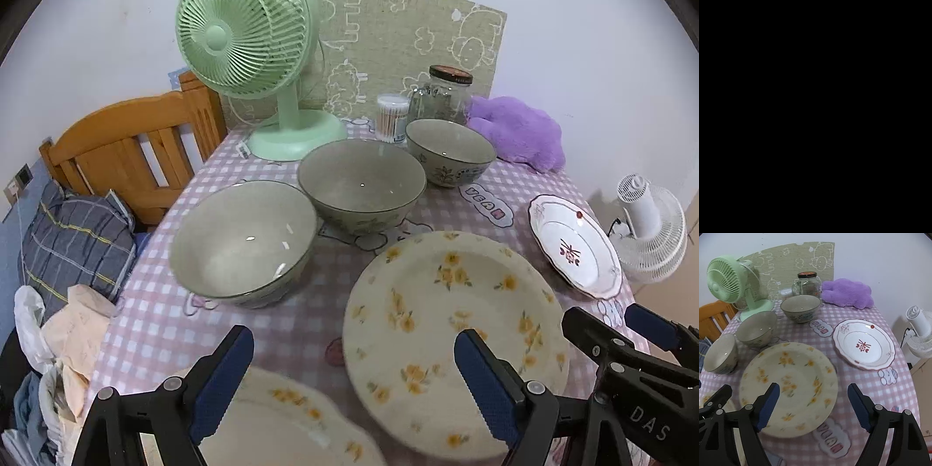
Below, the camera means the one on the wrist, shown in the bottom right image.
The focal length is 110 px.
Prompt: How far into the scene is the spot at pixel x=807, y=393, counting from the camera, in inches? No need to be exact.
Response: approx. 8 in

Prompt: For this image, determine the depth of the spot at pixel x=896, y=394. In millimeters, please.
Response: approx. 198 mm

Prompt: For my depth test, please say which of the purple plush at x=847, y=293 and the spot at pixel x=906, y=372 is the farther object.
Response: the purple plush at x=847, y=293

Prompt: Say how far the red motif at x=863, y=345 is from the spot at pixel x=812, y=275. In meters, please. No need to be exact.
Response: approx. 0.29 m

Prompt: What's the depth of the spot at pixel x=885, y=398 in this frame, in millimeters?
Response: approx. 196 mm

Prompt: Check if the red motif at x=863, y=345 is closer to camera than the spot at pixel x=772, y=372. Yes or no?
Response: no

